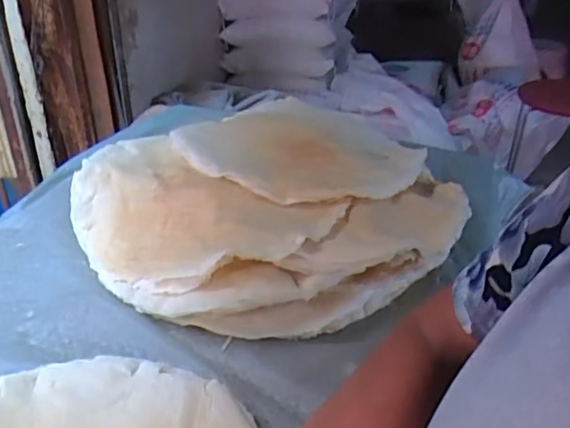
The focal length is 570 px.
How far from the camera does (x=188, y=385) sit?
21.17 inches

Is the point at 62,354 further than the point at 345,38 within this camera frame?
No

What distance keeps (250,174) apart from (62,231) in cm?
27.8

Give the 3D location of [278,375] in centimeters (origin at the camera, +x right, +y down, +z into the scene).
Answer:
(-0.7, 16.5, 57.8)

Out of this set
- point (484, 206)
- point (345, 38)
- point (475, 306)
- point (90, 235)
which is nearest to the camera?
point (475, 306)

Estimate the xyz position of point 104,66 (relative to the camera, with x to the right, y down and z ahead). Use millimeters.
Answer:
(-487, -399, 1515)

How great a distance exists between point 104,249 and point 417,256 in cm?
37.4

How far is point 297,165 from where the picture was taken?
0.74 m

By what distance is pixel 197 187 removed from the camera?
706mm

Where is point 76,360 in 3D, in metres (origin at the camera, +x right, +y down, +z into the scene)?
(-0.213, 0.150, 0.571)

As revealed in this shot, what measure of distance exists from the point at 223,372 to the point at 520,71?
93.28 inches

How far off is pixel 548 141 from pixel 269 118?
5.984 ft

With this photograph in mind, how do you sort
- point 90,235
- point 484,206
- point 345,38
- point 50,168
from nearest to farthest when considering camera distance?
point 90,235 < point 484,206 < point 50,168 < point 345,38

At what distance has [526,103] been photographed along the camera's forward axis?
2041mm

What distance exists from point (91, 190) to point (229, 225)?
0.21 m

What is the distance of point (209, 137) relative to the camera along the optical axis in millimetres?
805

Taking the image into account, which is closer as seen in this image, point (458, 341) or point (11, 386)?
point (458, 341)

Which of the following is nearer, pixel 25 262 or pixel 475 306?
pixel 475 306

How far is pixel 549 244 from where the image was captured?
30.0 cm

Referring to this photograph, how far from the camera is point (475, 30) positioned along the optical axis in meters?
2.49

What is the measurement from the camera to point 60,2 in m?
1.35

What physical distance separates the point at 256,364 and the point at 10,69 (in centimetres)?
97.0

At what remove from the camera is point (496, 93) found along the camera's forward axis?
2.28 metres
